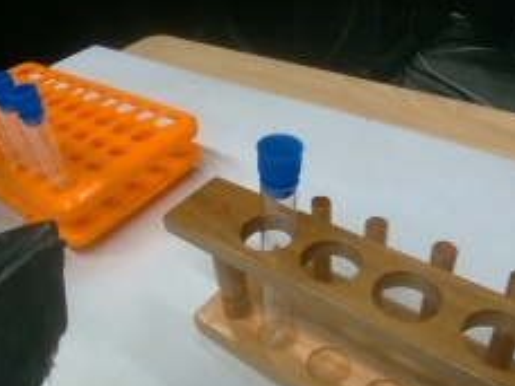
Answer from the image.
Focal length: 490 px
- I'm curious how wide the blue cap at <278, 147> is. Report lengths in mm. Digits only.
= 14
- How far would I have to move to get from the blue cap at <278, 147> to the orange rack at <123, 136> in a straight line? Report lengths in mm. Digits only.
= 205
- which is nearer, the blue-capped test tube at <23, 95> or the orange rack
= blue-capped test tube
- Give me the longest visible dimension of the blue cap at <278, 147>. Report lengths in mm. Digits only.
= 22
